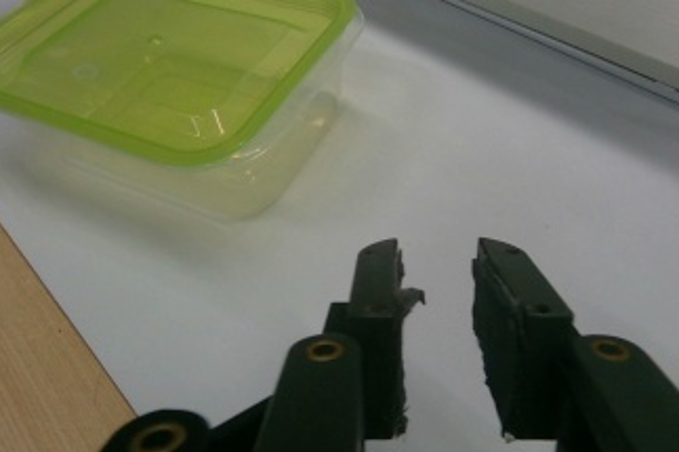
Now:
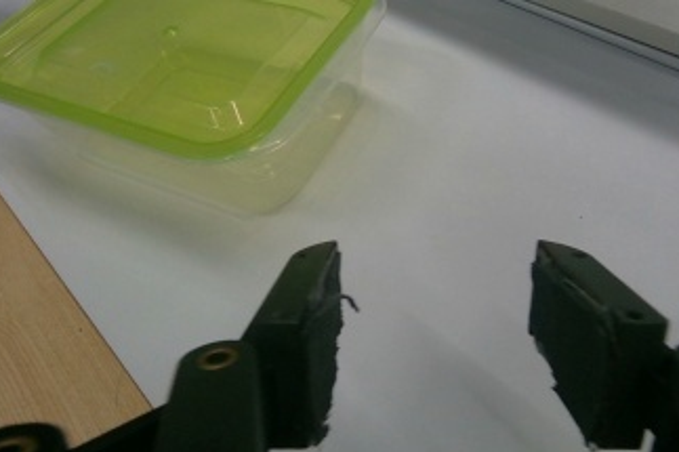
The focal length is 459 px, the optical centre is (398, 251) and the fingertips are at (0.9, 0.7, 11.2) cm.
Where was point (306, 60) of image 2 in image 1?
[287, 70]
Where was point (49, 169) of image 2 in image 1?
[31, 171]
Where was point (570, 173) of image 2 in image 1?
[538, 183]
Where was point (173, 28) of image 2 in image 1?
[157, 37]
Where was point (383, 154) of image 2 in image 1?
[361, 162]
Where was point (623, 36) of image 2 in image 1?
[594, 55]
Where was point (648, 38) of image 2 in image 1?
[616, 58]
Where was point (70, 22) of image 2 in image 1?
[55, 26]
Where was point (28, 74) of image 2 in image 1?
[10, 78]
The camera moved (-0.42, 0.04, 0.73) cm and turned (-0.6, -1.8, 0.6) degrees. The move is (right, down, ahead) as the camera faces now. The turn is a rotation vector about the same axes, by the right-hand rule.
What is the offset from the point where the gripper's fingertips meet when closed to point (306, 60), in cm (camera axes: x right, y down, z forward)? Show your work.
Same point in image 1: (287, 70)
Lens distortion: small
Corrected for the turn = (287, 70) rotated by (0.6, 1.8, -0.6) degrees = (300, 67)
Shift in y = 67 - 60 = 7 px, too small to triangulate
Depth ≈ 16.2 cm
Right of the camera = (x - centre x) · depth / focal length = (306 - 398) · 16.2 / 459 = -3.2 cm
Down from the camera = (y - centre y) · depth / focal length = (60 - 251) · 16.2 / 459 = -6.7 cm
From the fingertips = (right, down, depth) - fingertips = (-3.2, -6.7, 16.2) - (0.9, 0.7, 11.2) = (-4.1, -7.4, 5.0) cm
Would the fingertips close on that exact spot? no
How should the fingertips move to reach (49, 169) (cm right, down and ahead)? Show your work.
Same point in image 1: (31, 171)
Lens distortion: small
Corrected for the turn = (31, 171) rotated by (0.6, 1.8, -0.6) degrees = (53, 172)
Shift in x = 53 - 49 = 4 px, too small to triangulate
Depth ≈ 22.0 cm
Right of the camera ≈ -16.9 cm
Down from the camera ≈ -4.0 cm
From the fingertips = (right, down, depth) - fingertips = (-16.9, -4.0, 22.0) - (0.9, 0.7, 11.2) = (-17.8, -4.7, 10.8) cm
Would the fingertips close on that exact spot? no
